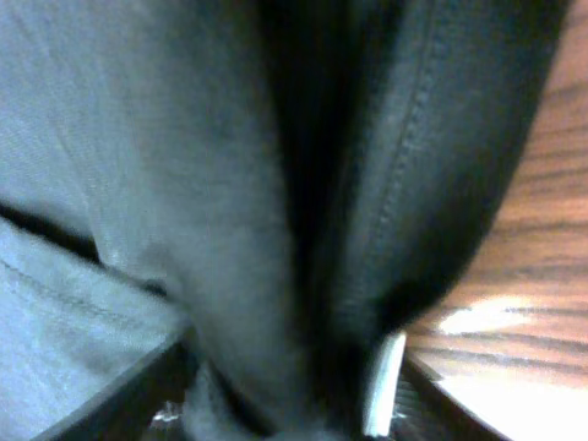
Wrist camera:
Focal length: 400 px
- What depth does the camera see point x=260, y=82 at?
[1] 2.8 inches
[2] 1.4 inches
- 1
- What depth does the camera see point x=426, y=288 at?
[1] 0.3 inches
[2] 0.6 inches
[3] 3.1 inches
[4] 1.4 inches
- 3
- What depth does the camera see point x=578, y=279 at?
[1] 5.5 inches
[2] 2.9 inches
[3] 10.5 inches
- 2
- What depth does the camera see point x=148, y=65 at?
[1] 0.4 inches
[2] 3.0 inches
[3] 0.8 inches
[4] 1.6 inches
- 2
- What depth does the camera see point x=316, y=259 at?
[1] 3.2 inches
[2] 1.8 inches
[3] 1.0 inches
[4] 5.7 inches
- 1
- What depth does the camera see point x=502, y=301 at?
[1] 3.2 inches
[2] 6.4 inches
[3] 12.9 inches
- 1
